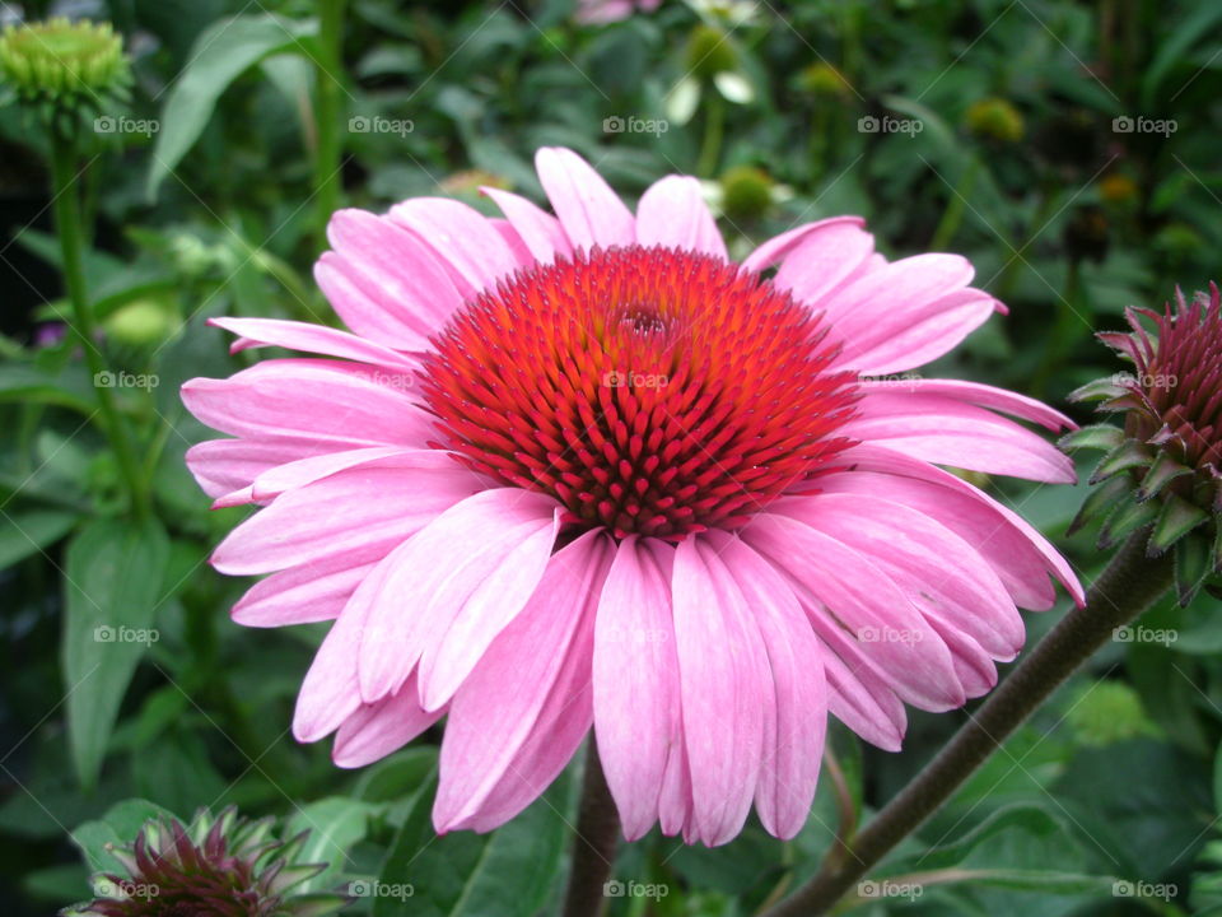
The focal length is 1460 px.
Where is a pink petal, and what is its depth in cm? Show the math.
Position in the image: (718, 689)
Opposite edges: (703, 539), (728, 839)
Apparent size = √((728 - 703)² + (839 - 539)²) = 301 px
Physical size ≈ 2.7 cm
Depth = focal length · physical size / apparent size = 1460 · 2.7 / 301 = 13.1 cm
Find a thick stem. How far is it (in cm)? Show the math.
Position in the image: (85, 315)
Opposite edges: (51, 131), (135, 513)
Apparent size = √((135 - 51)² + (513 - 131)²) = 391 px
Physical size ≈ 5.5 cm
Depth = focal length · physical size / apparent size = 1460 · 5.5 / 391 = 20.5 cm
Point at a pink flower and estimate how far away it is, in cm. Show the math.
Position in the image: (629, 499)
Opposite edges: (190, 461), (1049, 544)
Apparent size = √((1049 - 190)² + (544 - 461)²) = 863 px
Physical size ≈ 8.7 cm
Depth = focal length · physical size / apparent size = 1460 · 8.7 / 863 = 14.7 cm
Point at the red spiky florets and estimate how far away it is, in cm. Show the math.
Position in the image: (640, 387)
Opposite edges: (427, 372), (850, 406)
Apparent size = √((850 - 427)² + (406 - 372)²) = 424 px
Physical size ≈ 4.4 cm
Depth = focal length · physical size / apparent size = 1460 · 4.4 / 424 = 15.2 cm
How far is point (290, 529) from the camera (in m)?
0.14
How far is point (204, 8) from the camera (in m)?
0.27
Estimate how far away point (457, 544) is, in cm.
13.5
